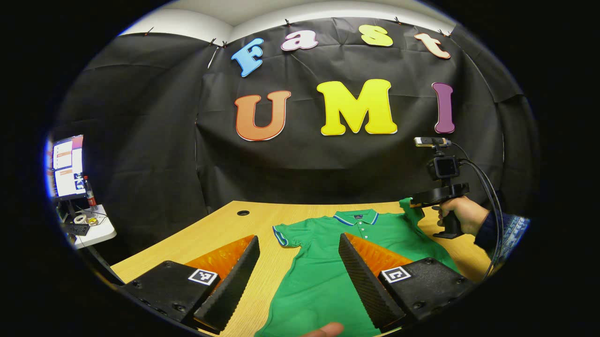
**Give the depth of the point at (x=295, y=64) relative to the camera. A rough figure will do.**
59 cm

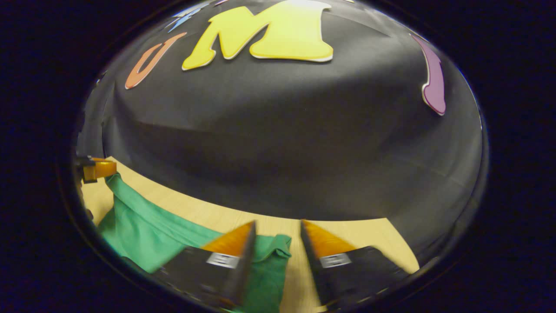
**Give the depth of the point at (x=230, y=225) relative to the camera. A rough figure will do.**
25 cm

